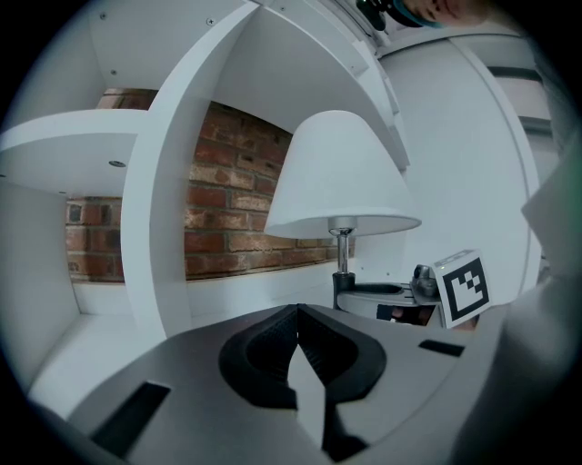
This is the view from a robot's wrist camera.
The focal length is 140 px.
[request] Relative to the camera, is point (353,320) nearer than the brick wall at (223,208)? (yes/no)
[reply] yes
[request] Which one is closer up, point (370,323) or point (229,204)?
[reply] point (370,323)
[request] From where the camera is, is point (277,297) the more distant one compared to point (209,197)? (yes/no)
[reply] yes
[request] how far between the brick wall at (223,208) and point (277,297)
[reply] 0.288 m
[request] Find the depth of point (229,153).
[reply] 0.327 m
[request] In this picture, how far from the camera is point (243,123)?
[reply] 0.334 m
